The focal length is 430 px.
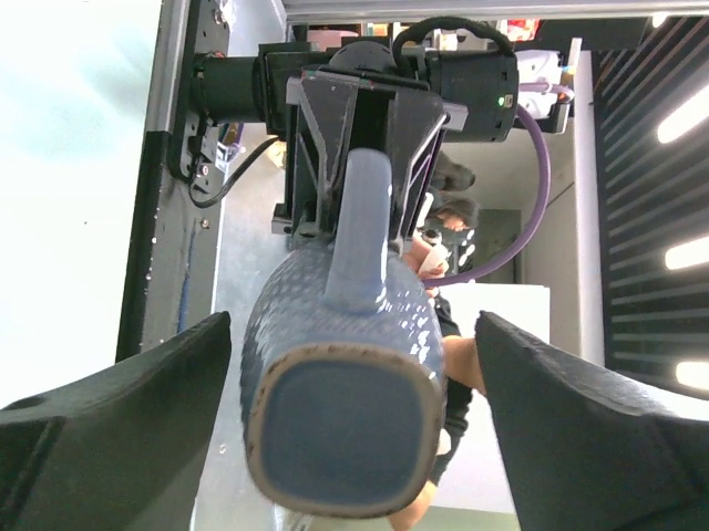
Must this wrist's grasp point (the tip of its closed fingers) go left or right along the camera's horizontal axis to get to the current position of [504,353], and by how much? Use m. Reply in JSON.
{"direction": "right", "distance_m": 0.042}

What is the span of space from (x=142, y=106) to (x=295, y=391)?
1.127 feet

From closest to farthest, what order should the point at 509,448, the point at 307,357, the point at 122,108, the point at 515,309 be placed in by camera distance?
the point at 307,357, the point at 509,448, the point at 122,108, the point at 515,309

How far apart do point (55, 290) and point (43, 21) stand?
0.16 meters

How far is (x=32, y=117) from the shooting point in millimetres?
247

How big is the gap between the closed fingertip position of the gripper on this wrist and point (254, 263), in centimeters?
48.5

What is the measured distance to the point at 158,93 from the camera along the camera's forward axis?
0.38 meters

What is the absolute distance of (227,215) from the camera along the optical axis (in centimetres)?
51.4

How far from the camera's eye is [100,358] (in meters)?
0.31

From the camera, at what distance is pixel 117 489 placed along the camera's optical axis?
0.08 m

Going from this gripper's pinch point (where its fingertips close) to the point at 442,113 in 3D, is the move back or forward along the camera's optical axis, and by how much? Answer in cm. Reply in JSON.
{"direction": "forward", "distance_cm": 2.7}

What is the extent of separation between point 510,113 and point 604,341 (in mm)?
4148

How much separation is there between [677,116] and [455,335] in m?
2.89

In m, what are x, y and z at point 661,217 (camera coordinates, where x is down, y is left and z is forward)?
(-0.384, -2.273, 3.207)

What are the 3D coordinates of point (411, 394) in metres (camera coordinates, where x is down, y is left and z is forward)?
(0.026, -0.011, 0.091)

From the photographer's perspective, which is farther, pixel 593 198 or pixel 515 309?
pixel 593 198

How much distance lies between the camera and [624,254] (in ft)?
11.81

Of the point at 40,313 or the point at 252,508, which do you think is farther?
the point at 252,508

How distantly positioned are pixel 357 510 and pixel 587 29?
3.222 ft

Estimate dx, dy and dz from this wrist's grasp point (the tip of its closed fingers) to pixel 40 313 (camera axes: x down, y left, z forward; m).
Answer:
(0.009, 0.189, 0.108)

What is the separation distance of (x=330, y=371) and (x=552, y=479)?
0.05 metres

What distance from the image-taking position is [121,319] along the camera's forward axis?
339 millimetres

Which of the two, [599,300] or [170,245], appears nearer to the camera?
[170,245]

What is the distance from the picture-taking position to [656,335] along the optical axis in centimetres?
318.0

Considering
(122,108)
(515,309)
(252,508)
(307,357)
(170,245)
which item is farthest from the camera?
(515,309)

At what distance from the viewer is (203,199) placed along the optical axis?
444 millimetres

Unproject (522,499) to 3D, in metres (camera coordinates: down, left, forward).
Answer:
(0.058, -0.041, 0.107)
